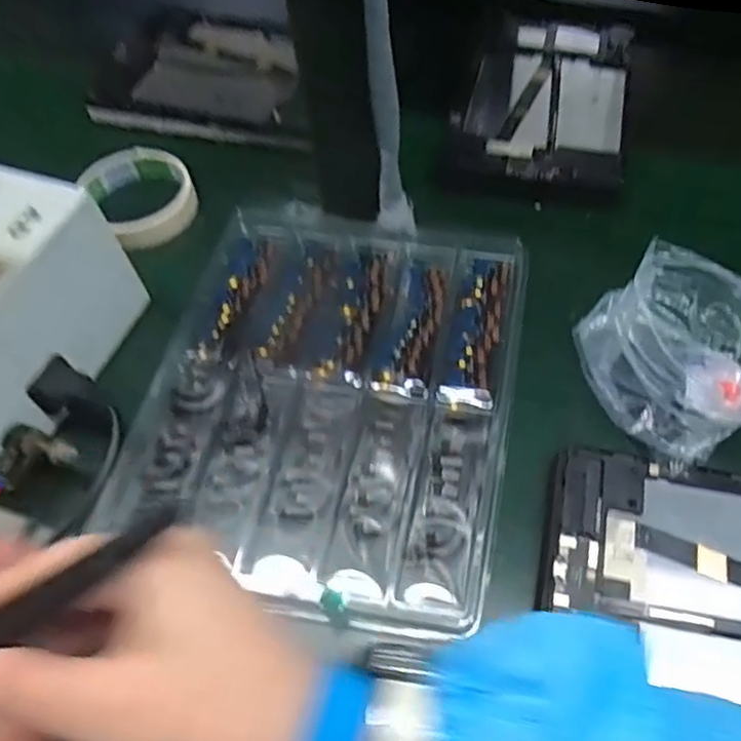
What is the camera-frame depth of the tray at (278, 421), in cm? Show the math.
Opposite edges: (340, 217), (281, 611)
True span across the view ~ 25.6 cm
Span in the image = sqrt((340 - 281)**2 + (611 - 217)**2) = 398 px
Focal length ~ 670 px
Distance from the camera = focal length * true span / span in the image = 670 * 25.6 / 398 = 43.1 cm
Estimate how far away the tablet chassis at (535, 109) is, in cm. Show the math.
Opposite edges: (450, 119), (625, 118)
True span across the view ~ 15.7 cm
Span in the image = sqrt((625 - 450)**2 + (119 - 118)**2) = 175 px
Distance from the camera = focal length * true span / span in the image = 670 * 15.7 / 175 = 60.1 cm
